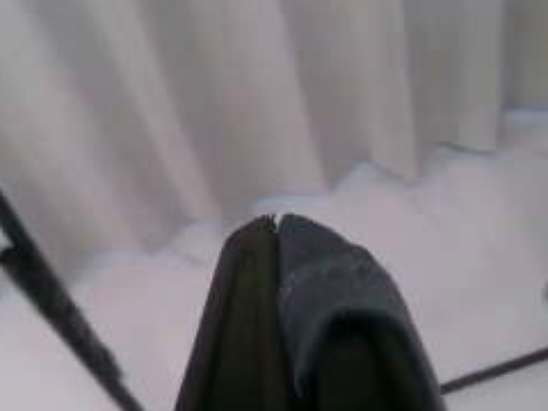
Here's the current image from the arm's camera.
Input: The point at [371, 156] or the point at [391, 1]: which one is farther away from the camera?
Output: the point at [371, 156]
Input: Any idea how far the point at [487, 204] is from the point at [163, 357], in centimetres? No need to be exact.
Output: 73 cm
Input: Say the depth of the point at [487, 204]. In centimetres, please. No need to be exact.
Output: 157 cm
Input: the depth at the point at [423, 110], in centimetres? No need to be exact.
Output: 153 cm
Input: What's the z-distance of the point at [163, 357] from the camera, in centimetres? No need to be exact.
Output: 147 cm
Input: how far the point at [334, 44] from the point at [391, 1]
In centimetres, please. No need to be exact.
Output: 14 cm
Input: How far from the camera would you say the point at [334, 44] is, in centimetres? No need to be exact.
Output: 142 cm
